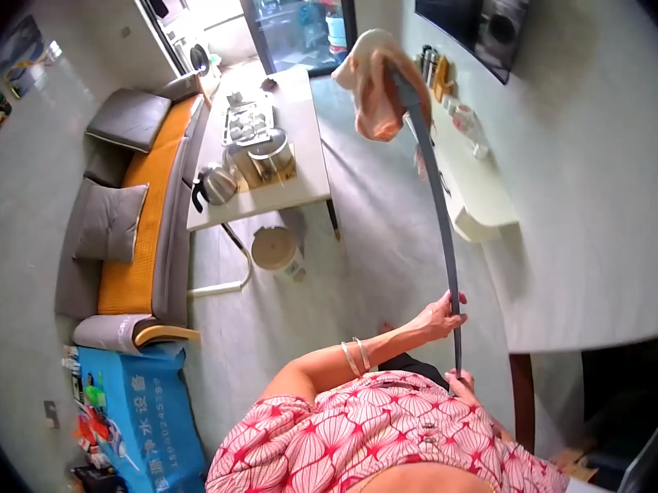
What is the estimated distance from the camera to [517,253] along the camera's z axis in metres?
0.882

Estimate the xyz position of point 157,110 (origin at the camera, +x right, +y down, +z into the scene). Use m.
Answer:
(-1.433, -1.127, 1.521)

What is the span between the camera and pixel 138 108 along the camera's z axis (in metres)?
1.541

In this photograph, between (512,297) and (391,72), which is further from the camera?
(512,297)

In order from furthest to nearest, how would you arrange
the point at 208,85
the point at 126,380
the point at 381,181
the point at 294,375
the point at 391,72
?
the point at 208,85 > the point at 381,181 > the point at 126,380 > the point at 294,375 > the point at 391,72

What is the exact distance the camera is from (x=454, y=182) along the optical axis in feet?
3.469

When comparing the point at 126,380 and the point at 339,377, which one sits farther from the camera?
the point at 126,380

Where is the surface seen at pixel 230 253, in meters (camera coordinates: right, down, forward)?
(-0.612, 0.045, 1.493)

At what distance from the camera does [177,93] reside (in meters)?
1.511

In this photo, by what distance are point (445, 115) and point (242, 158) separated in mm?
1038

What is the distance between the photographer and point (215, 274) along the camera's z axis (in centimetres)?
144.4

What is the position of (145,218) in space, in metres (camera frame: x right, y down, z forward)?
(-1.071, -0.165, 1.191)

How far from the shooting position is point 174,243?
1.222 meters

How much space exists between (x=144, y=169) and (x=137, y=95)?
1074 millimetres

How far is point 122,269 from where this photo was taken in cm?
105.2

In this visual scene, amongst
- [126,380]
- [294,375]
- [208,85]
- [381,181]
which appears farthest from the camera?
[208,85]

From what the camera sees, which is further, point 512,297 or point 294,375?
point 512,297

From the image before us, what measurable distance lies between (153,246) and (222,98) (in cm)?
94.8

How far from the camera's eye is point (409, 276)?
1.265 metres

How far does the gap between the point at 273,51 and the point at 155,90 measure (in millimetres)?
1248

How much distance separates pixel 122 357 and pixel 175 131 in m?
1.487

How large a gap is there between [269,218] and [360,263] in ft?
2.066

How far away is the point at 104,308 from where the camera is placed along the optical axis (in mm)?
932
